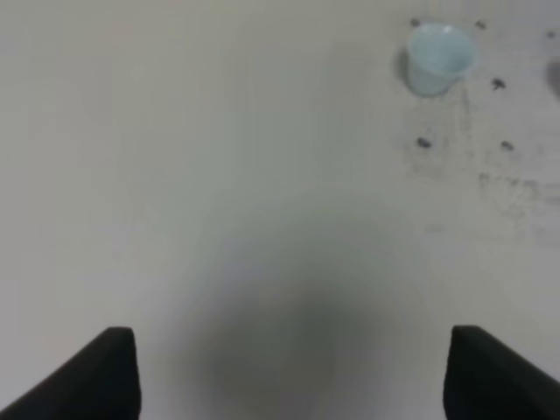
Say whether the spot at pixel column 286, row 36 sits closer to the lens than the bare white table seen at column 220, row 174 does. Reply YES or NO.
NO

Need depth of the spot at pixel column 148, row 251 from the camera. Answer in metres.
Roughly 0.363 m from the viewpoint.

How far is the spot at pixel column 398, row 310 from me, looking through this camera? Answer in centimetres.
It's roughly 35.7 cm from the lens.

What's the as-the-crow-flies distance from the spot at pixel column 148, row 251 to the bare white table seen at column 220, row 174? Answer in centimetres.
It's about 8.1 cm.

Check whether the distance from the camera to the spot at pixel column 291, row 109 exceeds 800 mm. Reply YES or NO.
NO

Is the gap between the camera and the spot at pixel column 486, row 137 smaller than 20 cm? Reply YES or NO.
NO

